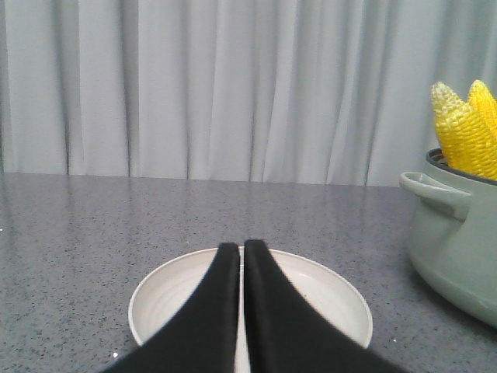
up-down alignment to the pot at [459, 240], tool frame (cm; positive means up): -10.9
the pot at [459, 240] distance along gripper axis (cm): 18.7
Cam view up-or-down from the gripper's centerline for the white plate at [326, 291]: down
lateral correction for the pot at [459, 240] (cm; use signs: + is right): +19.2
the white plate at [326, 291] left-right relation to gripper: right
